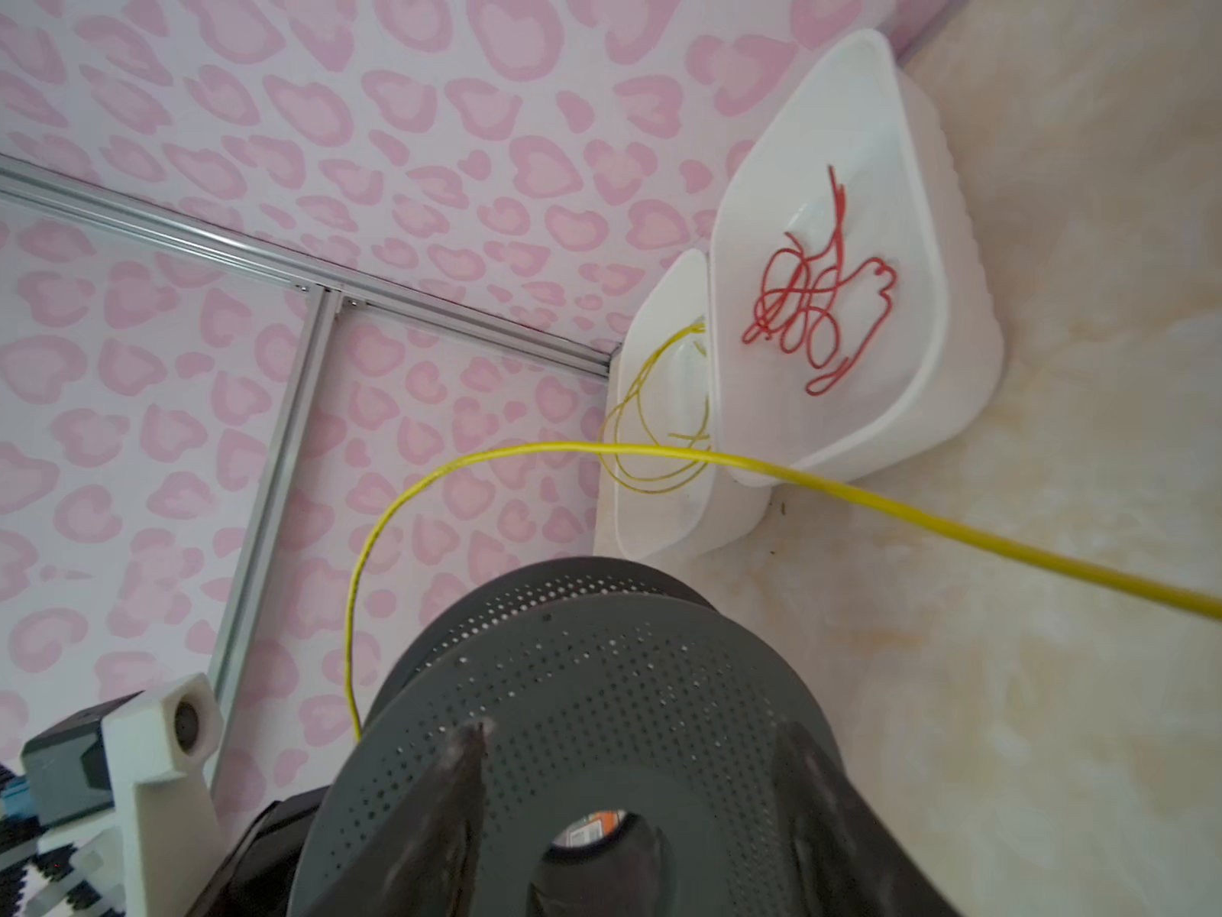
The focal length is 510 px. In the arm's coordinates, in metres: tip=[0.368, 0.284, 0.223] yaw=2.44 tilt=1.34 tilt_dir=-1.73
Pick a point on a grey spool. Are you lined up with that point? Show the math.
Grey spool: at (636, 698)
Spot straight below the gripper: (1192, 759)
Offset right in the image: about -0.072 m
Offset up in the image: about 0.019 m
Image right, in the arm's axes = (cos(yaw), sin(yaw)) = (cos(2.44), sin(2.44)) = (-0.764, 0.645)
Image up, in the arm's axes = (-sin(yaw), cos(yaw)) = (-0.645, -0.764)
Move = offset right * image right + offset up * image up = -0.072 * (-0.764, 0.645) + 0.019 * (-0.645, -0.764) = (0.043, -0.061) m
Target = tip + move = (0.368, 0.284) + (0.043, -0.061) = (0.411, 0.223) m
Length of the move = sqrt(0.043^2 + (-0.061)^2) = 0.075 m
Lined up (within 0.02 m)? 0.075 >= 0.02, so no
